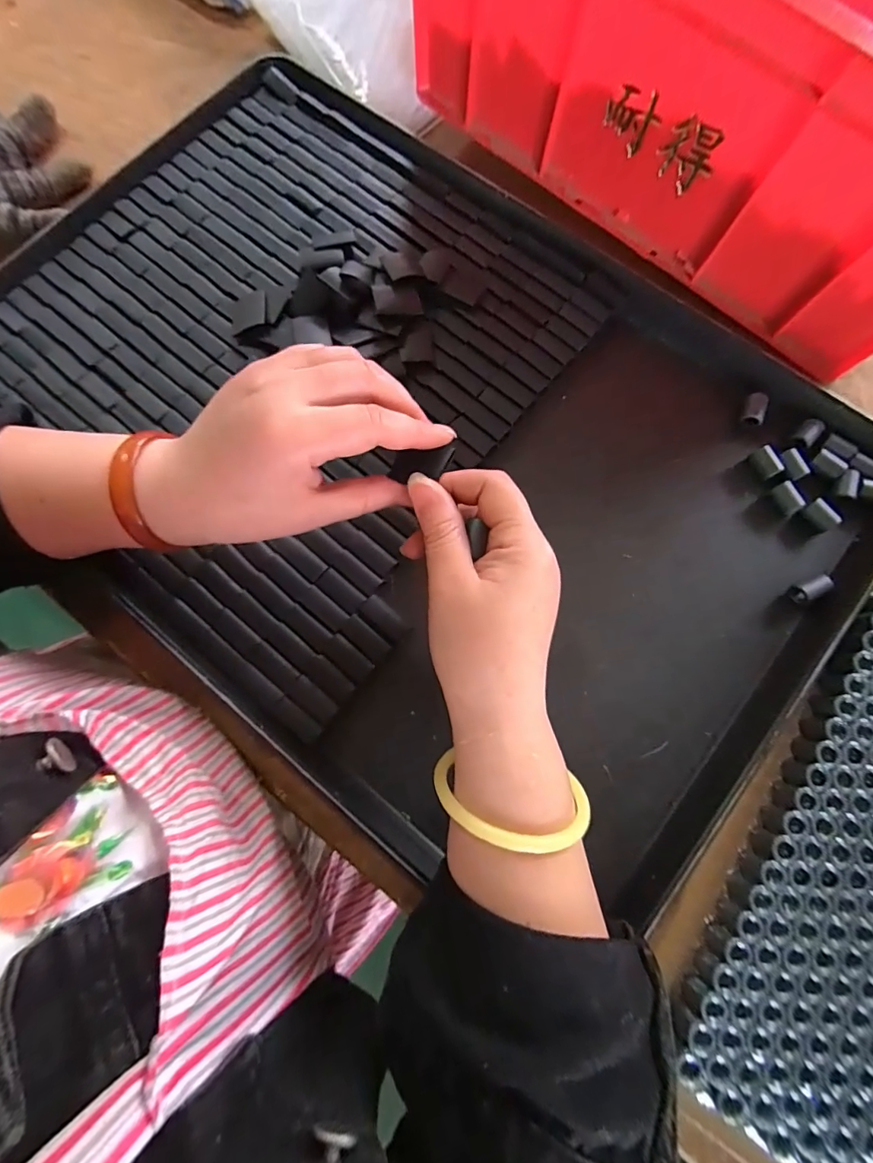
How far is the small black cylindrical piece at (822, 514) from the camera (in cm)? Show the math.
Opposite edges: (809, 503), (834, 528)
Real size ≈ 2.3 cm
Apparent size = √((834 - 809)² + (528 - 503)²) = 35 px
Focal length ≈ 470 px
Distance = focal length · real size / apparent size = 470 · 2.3 / 35 = 30.9 cm
